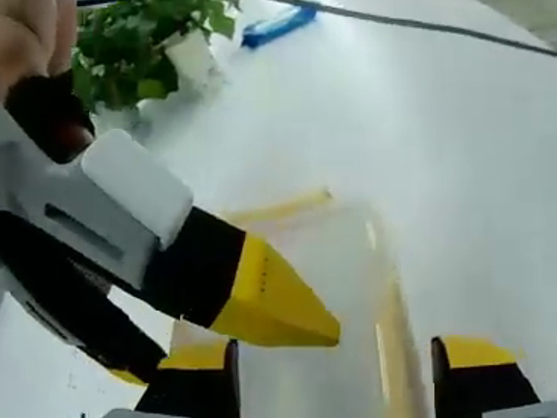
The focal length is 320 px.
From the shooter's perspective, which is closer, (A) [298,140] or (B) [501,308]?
(B) [501,308]

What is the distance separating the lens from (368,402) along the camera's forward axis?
0.505 feet

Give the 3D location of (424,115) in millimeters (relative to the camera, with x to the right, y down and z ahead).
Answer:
(132, -86, 264)

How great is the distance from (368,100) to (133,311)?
32.9cm

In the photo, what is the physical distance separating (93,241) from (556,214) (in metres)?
0.241

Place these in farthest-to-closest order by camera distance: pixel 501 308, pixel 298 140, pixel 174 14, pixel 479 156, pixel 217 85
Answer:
pixel 217 85 > pixel 174 14 > pixel 298 140 > pixel 479 156 > pixel 501 308

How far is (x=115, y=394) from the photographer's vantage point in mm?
241

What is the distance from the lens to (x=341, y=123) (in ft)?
1.030

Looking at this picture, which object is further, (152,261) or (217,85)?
(217,85)

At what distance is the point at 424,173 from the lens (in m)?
0.227

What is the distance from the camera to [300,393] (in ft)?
0.579

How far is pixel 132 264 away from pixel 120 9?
552mm

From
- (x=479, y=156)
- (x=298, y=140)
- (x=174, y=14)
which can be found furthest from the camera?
(x=174, y=14)

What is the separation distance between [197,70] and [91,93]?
0.208 m

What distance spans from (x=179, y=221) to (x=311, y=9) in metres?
0.643

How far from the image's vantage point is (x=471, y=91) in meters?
0.253

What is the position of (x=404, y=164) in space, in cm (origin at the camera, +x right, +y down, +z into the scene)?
(10.1, -3.6, 24.3)

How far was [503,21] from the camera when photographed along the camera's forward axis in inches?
11.78

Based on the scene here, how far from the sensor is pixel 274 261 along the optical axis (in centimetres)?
8.9

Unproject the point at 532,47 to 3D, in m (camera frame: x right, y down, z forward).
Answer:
(0.283, -0.185, 0.246)

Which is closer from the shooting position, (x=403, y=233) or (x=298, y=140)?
(x=403, y=233)

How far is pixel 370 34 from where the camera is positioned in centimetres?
42.3

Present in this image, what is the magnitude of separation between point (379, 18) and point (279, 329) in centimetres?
52.8
